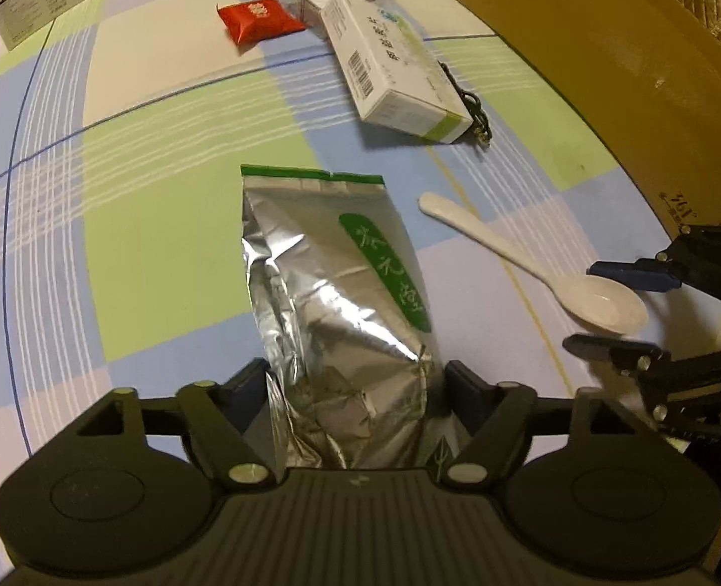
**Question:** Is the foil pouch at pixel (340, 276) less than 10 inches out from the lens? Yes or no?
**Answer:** Yes

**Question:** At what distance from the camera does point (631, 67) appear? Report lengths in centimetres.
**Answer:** About 18.5 centimetres from the camera.

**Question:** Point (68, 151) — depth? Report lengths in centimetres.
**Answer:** Around 18.4 centimetres.

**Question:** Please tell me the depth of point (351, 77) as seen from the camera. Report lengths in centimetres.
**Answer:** About 18.6 centimetres.

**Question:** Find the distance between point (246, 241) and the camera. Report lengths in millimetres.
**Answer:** Approximately 137 millimetres.

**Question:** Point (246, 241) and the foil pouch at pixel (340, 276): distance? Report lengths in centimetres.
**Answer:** My estimate is 4.0 centimetres.

